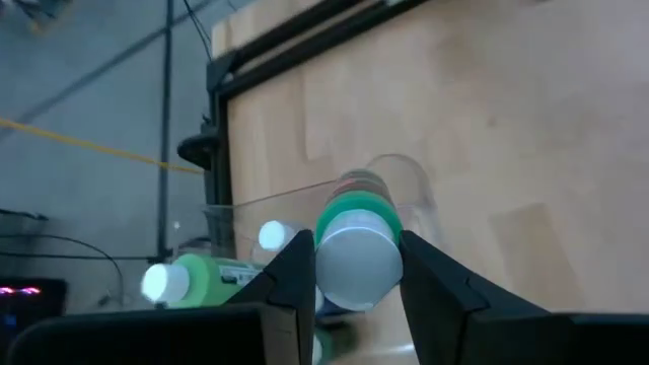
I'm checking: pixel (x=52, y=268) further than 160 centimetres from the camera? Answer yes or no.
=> yes
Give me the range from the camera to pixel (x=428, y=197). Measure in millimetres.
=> Estimated at 335 millimetres.
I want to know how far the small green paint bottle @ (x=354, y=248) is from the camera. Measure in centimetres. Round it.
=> Somewhere near 9 centimetres.
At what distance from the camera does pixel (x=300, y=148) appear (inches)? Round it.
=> It's 17 inches away.
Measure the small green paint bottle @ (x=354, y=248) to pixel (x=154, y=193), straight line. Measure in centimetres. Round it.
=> roughly 198 centimetres
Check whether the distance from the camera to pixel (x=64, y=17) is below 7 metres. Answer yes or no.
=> yes
